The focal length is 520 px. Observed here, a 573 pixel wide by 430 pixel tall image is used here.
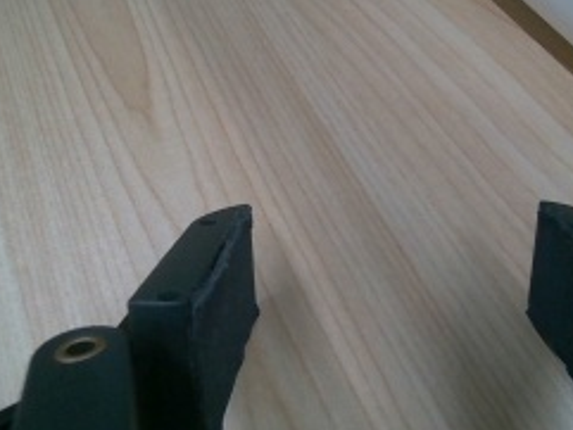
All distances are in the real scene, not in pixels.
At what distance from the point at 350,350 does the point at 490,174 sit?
5.4 centimetres

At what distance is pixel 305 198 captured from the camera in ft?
0.398

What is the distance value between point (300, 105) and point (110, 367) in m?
0.091

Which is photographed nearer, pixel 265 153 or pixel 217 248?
pixel 217 248

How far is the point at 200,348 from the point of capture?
0.064 meters

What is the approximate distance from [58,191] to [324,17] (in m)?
0.086

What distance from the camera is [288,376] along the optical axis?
0.101 m

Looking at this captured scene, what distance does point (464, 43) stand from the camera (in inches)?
5.54

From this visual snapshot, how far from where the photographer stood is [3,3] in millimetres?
168

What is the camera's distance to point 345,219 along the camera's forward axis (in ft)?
0.384

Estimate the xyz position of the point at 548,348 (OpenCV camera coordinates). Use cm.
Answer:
(5.2, 2.6, 9.7)

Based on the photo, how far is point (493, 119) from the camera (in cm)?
12.6

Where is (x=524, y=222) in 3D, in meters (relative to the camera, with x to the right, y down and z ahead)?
(0.054, 0.002, 0.112)

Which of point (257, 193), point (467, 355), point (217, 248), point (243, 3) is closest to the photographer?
point (217, 248)

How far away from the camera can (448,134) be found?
126 mm

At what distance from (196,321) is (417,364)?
0.176ft

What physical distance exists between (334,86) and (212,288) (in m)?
0.085

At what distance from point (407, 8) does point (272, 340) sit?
0.106 m

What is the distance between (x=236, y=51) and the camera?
0.148 meters

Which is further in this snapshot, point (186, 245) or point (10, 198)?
point (10, 198)

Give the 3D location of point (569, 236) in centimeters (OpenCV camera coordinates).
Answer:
(4.3, 0.3, 7.4)

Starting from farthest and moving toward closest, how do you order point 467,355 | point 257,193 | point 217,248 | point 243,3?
point 243,3 → point 257,193 → point 467,355 → point 217,248

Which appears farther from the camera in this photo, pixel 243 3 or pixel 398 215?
pixel 243 3
